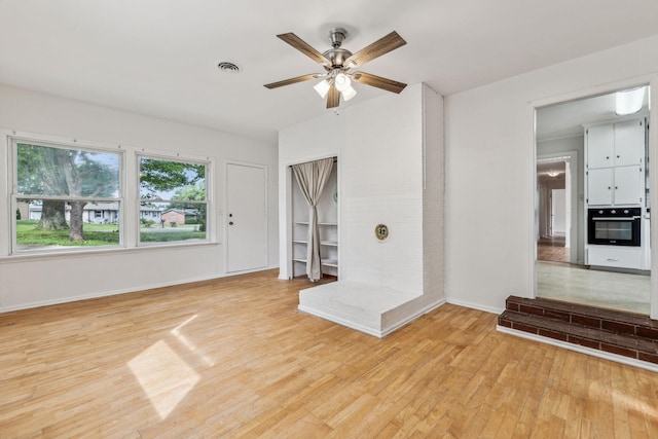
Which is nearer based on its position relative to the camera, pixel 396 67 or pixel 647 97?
pixel 396 67

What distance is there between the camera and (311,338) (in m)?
2.65

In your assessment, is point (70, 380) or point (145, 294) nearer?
point (70, 380)

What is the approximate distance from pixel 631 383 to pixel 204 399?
281cm

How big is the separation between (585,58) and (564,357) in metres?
2.74

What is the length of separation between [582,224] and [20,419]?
7628mm

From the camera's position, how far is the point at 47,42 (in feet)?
8.16

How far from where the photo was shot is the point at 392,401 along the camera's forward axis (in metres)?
1.77

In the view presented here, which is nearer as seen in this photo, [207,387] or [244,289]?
[207,387]

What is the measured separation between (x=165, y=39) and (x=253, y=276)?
3.83m

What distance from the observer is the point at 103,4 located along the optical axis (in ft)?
6.67

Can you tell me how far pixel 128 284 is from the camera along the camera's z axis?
13.8 feet

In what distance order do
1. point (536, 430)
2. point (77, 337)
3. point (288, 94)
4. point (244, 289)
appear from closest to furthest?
point (536, 430)
point (77, 337)
point (288, 94)
point (244, 289)

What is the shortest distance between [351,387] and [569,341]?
194 centimetres

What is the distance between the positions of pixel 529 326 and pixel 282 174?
401cm

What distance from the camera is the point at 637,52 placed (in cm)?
252

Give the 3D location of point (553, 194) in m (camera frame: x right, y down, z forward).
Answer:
(8.78, -0.96, 11.24)

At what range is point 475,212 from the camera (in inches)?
137

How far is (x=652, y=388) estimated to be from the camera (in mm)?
1879

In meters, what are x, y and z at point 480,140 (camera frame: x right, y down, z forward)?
(1.80, -0.94, 3.41)

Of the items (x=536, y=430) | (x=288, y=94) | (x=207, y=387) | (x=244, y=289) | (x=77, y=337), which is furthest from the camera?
(x=244, y=289)

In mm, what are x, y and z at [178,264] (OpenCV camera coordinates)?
(-2474, 743, 4723)

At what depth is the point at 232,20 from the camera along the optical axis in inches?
86.8
